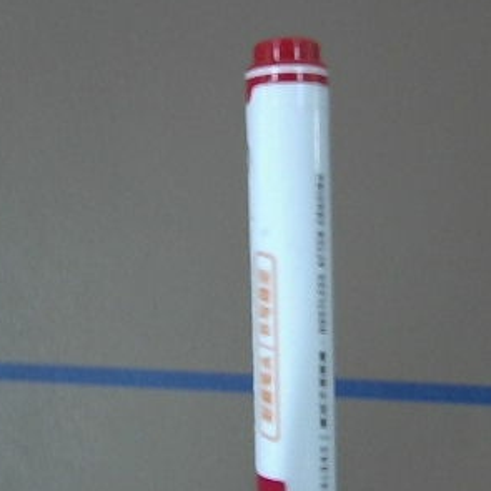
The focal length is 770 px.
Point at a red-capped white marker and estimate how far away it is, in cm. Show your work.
Pixel: (287, 105)
Opposite edges: (253, 334), (331, 333)
Size in pixels = √((331 − 253)² + (334 − 333)²) = 78 px
True size ≈ 1.3 cm
Depth = focal length × true size / size in pixels = 770 × 1.3 / 78 = 12.8 cm
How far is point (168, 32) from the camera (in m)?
0.325
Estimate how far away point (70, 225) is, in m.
0.355
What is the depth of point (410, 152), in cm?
32.7
